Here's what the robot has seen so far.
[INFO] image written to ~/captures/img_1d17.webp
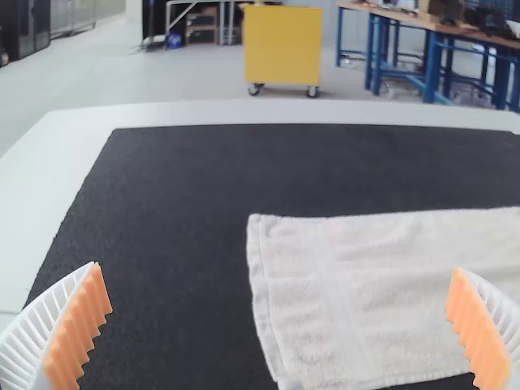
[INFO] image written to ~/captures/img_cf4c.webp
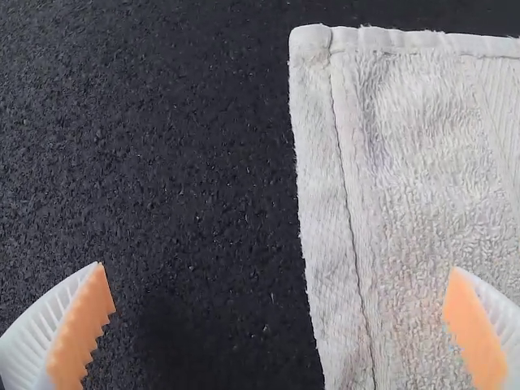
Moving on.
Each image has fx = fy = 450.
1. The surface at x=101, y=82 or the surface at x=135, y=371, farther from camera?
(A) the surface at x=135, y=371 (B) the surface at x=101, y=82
(B)
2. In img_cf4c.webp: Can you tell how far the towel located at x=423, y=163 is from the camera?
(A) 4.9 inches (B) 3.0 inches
(A)
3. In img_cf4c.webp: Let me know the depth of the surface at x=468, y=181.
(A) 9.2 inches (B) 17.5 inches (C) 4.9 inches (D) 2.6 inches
(C)
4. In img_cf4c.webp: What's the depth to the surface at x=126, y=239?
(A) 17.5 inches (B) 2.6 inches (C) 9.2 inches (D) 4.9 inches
(D)
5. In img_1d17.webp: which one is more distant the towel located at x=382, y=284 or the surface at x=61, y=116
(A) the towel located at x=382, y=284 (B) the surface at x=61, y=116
(B)
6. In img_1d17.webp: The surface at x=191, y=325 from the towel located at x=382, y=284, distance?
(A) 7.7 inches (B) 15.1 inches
(A)
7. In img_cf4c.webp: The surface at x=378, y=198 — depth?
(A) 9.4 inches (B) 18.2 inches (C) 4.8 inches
(C)
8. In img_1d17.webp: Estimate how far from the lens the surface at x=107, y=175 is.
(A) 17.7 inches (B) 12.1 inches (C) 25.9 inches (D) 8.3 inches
(C)
